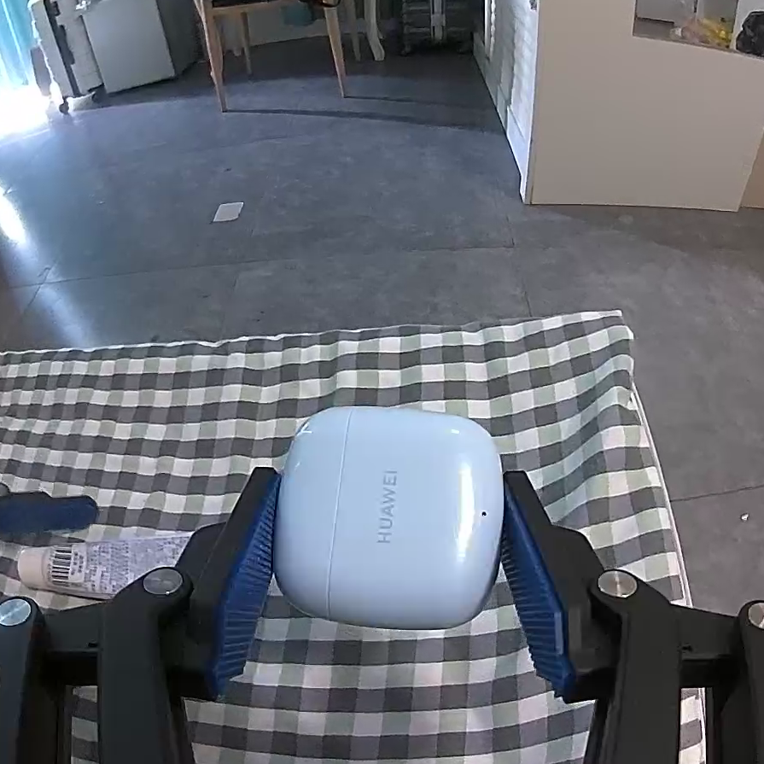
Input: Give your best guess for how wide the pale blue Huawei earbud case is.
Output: 4.6 cm
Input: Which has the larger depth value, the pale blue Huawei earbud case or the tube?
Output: the tube
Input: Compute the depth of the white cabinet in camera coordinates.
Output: 83.8 cm
